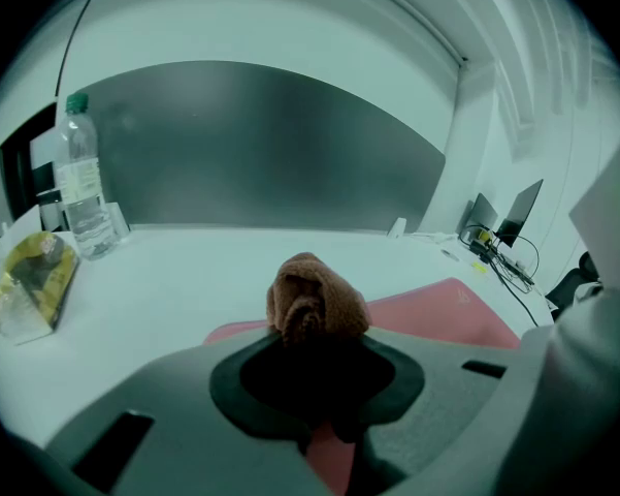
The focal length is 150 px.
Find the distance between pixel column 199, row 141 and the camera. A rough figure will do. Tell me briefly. Looks like 16 centimeters.
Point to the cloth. column 316, row 301
